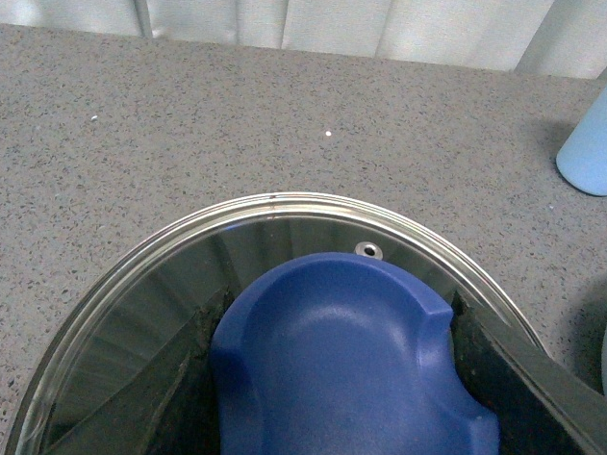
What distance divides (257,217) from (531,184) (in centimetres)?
27.5

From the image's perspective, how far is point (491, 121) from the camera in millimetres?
367

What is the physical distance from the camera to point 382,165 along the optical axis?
12.15 inches

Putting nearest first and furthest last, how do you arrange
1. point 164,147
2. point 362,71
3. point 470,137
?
1. point 164,147
2. point 470,137
3. point 362,71

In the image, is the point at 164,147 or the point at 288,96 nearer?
the point at 164,147

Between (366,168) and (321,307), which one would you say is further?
(366,168)

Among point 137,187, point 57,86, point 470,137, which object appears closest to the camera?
point 137,187

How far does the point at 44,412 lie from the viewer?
10.5 cm

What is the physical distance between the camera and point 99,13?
348 mm

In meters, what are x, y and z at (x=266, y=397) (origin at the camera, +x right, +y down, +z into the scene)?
(-0.007, 0.034, 0.075)

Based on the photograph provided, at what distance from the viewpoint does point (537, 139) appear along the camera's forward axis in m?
0.361

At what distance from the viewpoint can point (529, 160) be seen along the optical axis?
34.1 centimetres

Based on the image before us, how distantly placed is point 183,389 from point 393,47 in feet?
1.359

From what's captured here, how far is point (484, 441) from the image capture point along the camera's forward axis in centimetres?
6.8

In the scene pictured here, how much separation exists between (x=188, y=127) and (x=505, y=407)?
0.947ft

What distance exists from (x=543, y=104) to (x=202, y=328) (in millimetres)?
444

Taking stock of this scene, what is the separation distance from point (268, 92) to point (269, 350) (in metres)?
0.303

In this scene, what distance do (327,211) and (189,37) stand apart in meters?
0.303

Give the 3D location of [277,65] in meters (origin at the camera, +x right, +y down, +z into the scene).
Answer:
(-0.025, -0.155, 0.369)

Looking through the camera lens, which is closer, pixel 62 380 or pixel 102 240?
pixel 62 380

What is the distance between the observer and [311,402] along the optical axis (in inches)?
3.02

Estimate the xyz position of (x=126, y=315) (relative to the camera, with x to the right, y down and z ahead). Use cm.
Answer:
(-5.9, 2.9, 12.7)

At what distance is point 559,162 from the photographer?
33.4 centimetres
